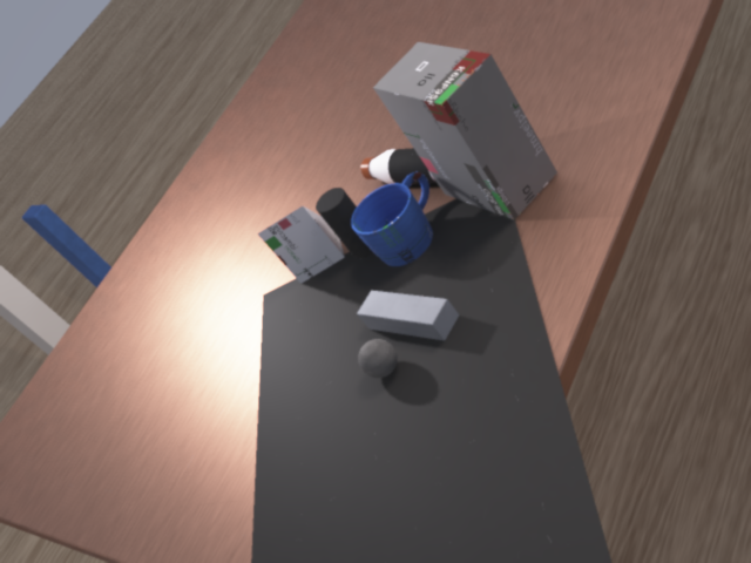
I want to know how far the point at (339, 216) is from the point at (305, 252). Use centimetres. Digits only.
8.3
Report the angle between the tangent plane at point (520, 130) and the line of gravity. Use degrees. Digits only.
0
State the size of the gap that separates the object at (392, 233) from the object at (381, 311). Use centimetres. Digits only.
5.8
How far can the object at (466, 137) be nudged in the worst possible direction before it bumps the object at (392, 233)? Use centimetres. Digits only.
0.8
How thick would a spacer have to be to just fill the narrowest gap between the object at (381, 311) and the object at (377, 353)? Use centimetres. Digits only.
2.7
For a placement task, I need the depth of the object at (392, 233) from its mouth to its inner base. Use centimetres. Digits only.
6.4
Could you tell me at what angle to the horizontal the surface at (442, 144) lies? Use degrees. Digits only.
90
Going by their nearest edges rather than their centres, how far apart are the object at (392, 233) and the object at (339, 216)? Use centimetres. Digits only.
0.5
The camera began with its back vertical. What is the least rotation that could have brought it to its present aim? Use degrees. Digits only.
36
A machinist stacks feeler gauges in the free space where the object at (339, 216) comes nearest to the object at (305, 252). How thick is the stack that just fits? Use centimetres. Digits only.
1.2
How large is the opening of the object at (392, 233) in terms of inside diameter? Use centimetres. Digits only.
7.8
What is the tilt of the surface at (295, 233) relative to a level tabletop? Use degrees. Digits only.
90
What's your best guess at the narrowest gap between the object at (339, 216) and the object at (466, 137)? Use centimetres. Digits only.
10.0
